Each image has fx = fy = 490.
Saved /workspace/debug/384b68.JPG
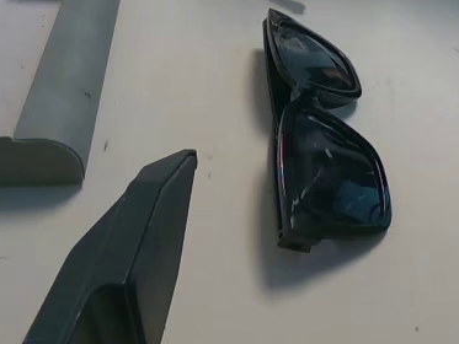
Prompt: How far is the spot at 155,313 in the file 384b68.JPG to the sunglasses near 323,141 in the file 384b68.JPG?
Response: They're about 133 mm apart.

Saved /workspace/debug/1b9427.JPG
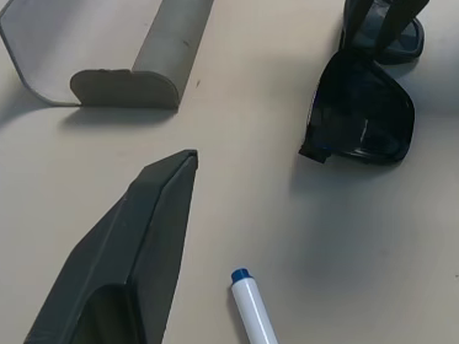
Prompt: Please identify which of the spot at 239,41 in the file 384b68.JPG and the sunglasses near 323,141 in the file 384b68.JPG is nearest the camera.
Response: That's the sunglasses near 323,141 in the file 384b68.JPG.

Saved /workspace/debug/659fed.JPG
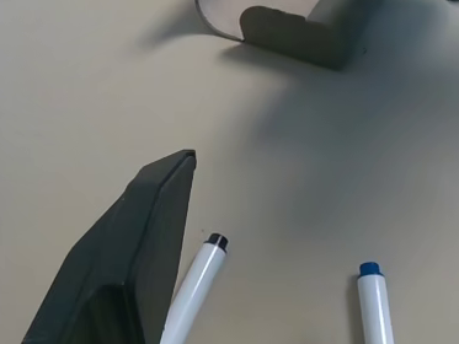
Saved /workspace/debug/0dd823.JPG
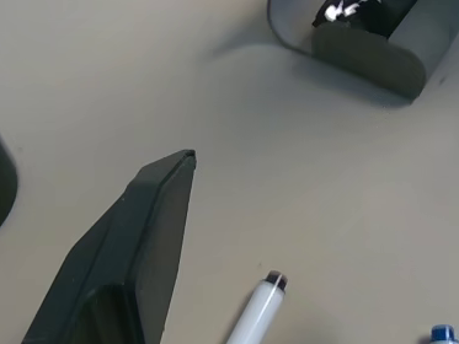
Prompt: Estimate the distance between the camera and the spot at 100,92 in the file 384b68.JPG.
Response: Depth: 242 mm.

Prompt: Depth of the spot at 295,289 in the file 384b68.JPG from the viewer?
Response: 183 mm, roughly.

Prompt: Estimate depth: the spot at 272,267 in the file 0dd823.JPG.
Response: It's about 185 mm away.

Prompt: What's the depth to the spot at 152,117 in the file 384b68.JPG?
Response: Somewhere near 240 mm.

